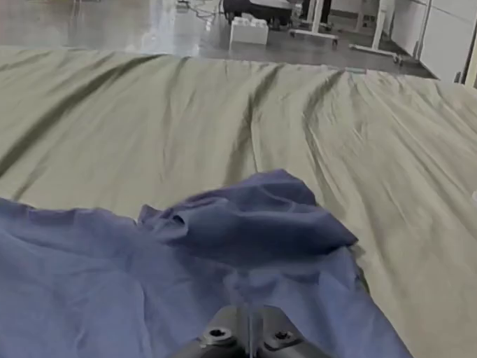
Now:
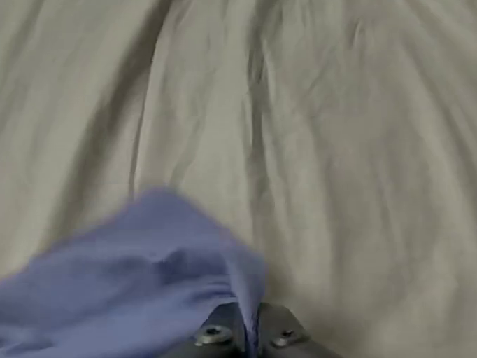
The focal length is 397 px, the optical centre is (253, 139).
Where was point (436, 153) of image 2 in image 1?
[414, 174]
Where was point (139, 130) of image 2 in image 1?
[256, 161]
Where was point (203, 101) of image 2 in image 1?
[286, 152]
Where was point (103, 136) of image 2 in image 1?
[237, 163]
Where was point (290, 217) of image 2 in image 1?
[340, 194]
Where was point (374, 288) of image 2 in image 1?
[388, 220]
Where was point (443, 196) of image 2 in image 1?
[420, 190]
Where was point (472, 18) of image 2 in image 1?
[438, 116]
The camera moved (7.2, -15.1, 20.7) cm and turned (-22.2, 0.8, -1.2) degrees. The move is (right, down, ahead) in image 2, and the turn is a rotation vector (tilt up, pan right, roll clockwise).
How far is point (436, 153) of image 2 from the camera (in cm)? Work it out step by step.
In image 1: (414, 174)
Lens distortion: too large to triangulate
Depth ≈ 27.3 cm
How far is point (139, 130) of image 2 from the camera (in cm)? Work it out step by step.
In image 1: (256, 161)
Lens distortion: small
Corrected for the turn = (256, 161) rotated by (22.2, -0.8, 1.2) degrees = (252, 2)
Parallax in y = 2 − 130 = -128 px
Pixels from centre = 2 − 139 = -137 px
Depth = (focal length × move down − pixels from centre × move ahead) ÷ parallax = (397 × (-15.1) − (-137) × 20.7) ÷ (-128) = (-5994.7 − (-2835.9)) ÷ (-128) = -3158.8 ÷ (-128) = 24.7 cm
